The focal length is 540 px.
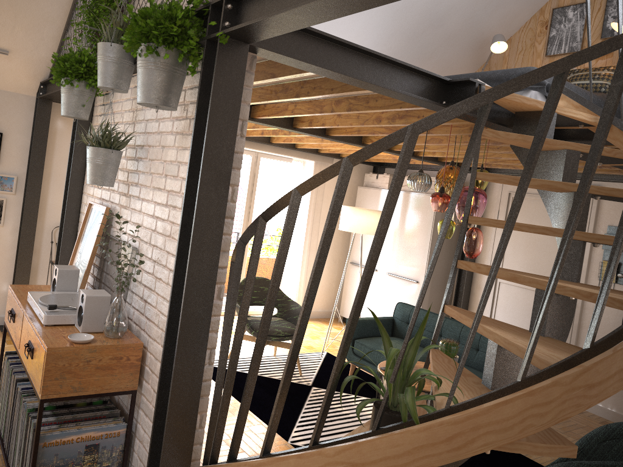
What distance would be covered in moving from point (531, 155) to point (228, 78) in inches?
45.7

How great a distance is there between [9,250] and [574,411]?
5.45 metres

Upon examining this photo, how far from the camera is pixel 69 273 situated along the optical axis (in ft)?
10.4

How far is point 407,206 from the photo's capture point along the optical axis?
23.0ft

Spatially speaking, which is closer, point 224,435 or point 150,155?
point 150,155

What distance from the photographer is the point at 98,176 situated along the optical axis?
2.88 metres

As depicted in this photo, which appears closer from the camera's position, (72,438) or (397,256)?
(72,438)

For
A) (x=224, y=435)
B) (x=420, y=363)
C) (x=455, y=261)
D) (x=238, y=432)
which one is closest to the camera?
(x=238, y=432)

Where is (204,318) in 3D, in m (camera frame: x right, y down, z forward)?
(-0.43, 0.44, 2.18)

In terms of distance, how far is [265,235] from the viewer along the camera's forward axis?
7527 millimetres

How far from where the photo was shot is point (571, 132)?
11.6 ft

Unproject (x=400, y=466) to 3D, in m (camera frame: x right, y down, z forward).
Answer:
(0.28, 0.82, 1.72)

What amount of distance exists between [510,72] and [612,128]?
116 cm

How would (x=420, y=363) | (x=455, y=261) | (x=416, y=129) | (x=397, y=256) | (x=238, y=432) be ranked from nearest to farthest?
(x=416, y=129) < (x=238, y=432) < (x=455, y=261) < (x=420, y=363) < (x=397, y=256)

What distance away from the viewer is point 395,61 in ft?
8.66

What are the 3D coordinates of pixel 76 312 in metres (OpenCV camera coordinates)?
(-1.18, 0.51, 2.70)

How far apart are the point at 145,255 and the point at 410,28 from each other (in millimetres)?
4452

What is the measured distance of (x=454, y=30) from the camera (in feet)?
20.6

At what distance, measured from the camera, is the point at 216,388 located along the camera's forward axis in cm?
257

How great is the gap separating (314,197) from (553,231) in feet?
17.2

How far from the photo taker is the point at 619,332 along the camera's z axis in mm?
1788

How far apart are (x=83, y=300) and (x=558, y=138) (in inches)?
120

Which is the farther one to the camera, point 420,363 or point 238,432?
point 420,363
